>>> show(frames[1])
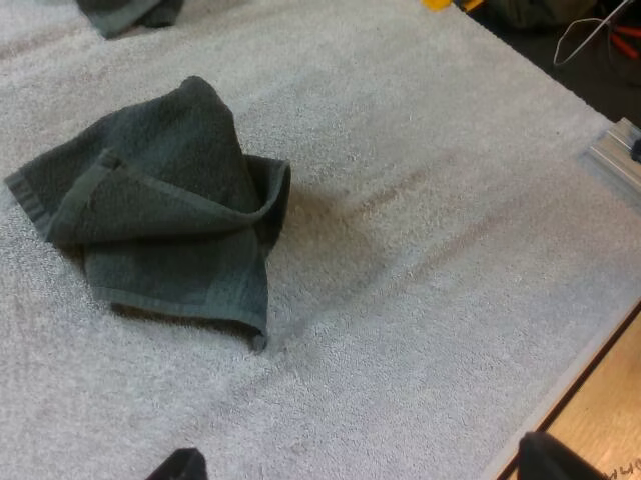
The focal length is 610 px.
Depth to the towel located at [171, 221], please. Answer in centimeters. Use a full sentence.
From the look of it, the towel located at [171, 221] is 36.3 centimeters from the camera.

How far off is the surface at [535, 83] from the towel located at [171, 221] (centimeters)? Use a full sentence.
Taking depth into account, the towel located at [171, 221] and the surface at [535, 83] are 37.1 centimeters apart.

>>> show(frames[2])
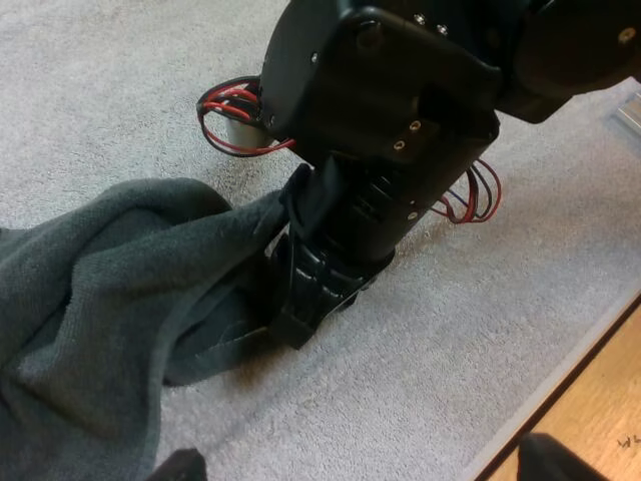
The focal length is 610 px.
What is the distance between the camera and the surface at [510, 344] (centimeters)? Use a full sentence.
The camera sees the surface at [510, 344] at a depth of 38.4 centimeters.

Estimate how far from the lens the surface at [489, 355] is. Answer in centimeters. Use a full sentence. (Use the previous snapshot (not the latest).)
The distance from the camera to the surface at [489, 355] is 40.0 centimeters.

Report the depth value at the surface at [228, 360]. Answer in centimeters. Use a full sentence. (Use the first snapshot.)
Along the camera's viewing axis, the surface at [228, 360] is 35.6 centimeters out.

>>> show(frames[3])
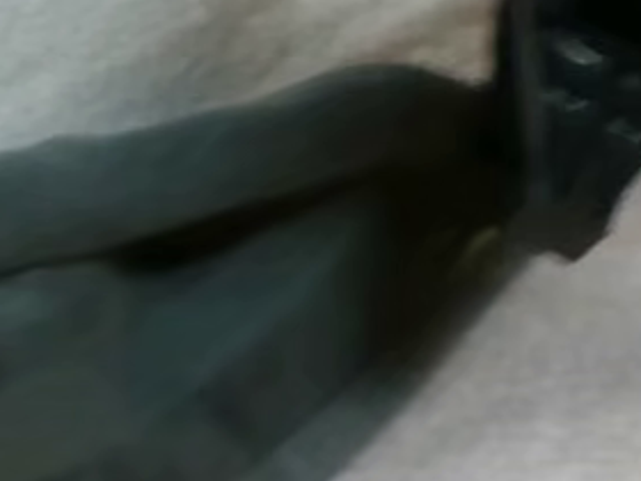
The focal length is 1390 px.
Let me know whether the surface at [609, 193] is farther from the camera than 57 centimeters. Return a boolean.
false

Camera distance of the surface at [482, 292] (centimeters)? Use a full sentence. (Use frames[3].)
The estimated depth of the surface at [482, 292] from the camera is 39.3 centimeters.

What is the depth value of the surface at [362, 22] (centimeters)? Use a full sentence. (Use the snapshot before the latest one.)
The distance from the camera to the surface at [362, 22] comes out to 17.3 centimeters.

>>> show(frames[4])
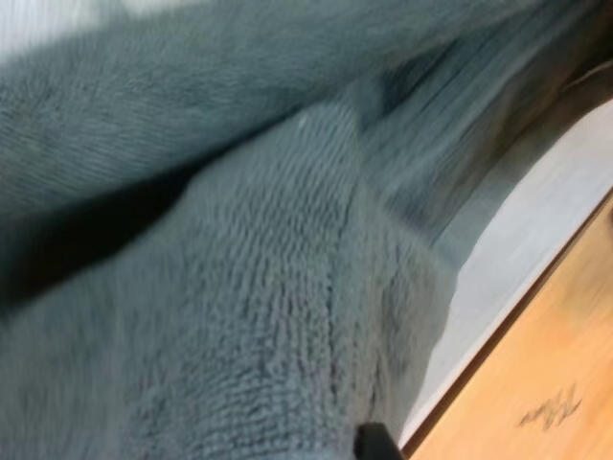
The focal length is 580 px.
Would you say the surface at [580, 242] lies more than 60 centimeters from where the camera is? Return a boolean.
false

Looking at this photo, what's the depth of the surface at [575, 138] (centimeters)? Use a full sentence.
The surface at [575, 138] lies at roughly 35.9 centimeters from the camera.

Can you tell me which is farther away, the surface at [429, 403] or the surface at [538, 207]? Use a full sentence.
Of the surface at [429, 403] and the surface at [538, 207], the more distant from the viewpoint is the surface at [538, 207].

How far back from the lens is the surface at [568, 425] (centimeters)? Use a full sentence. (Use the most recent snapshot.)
The surface at [568, 425] appears at a camera distance of 34.3 centimeters.

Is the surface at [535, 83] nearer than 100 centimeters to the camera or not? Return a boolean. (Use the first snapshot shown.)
true

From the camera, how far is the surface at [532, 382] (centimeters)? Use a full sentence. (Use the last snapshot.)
The surface at [532, 382] has a depth from the camera of 33.1 centimeters.

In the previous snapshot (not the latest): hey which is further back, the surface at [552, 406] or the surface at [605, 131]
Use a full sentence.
Seen from the camera, of the surface at [552, 406] and the surface at [605, 131] the further one is the surface at [552, 406].

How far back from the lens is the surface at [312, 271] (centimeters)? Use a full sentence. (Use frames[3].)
The camera is separated from the surface at [312, 271] by 36.8 centimeters.

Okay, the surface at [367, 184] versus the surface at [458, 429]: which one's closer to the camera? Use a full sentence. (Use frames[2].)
Looking at the surface at [367, 184] and the surface at [458, 429], the camera sits closer to the surface at [367, 184].

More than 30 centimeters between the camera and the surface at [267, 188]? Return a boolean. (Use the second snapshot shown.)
true

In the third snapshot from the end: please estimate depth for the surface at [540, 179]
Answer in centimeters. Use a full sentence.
Seen from the camera, the surface at [540, 179] lies at a depth of 45.6 centimeters.

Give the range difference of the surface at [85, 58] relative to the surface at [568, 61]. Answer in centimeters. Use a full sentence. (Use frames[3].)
The camera's distance to the surface at [85, 58] is greater than its distance to the surface at [568, 61] by 9.9 centimeters.

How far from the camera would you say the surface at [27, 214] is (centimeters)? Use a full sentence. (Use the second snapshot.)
The surface at [27, 214] has a depth from the camera of 34.3 centimeters.

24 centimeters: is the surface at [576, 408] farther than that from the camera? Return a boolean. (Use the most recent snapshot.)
true

